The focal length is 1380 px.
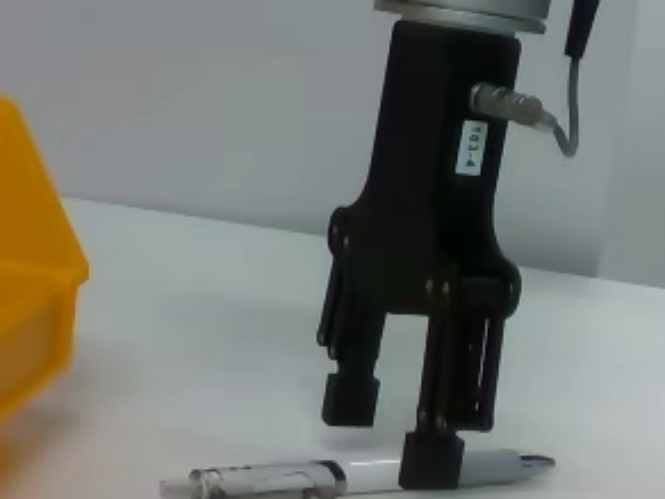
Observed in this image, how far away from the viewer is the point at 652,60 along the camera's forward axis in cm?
245.0

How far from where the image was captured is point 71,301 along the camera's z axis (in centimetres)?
49.8

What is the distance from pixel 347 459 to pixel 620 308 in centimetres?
27.9

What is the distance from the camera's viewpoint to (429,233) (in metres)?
0.438

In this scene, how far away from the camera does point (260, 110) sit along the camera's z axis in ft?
2.707

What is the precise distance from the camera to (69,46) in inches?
32.70

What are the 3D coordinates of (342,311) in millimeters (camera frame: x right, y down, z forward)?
(3, 21, 485)

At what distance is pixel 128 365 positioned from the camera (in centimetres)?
59.0

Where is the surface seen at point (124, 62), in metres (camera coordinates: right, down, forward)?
(-0.126, -0.113, 0.829)

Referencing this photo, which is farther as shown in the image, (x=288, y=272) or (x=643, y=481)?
(x=288, y=272)

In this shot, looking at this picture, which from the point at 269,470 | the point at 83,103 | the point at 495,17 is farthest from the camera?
the point at 83,103

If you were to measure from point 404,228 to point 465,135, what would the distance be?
36 millimetres

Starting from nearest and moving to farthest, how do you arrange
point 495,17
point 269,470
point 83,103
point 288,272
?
point 495,17 < point 269,470 < point 288,272 < point 83,103

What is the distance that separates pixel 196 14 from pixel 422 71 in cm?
40.9

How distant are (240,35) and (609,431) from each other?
0.350m

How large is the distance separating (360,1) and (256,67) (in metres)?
0.074

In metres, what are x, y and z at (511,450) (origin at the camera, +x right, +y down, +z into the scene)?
(0.068, 0.077, 0.549)

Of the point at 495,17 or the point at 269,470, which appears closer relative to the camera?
the point at 495,17

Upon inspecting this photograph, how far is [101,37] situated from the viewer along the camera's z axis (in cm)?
82.7

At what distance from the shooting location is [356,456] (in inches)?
20.31

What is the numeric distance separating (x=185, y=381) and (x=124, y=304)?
0.105 metres

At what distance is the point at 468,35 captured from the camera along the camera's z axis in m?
0.424
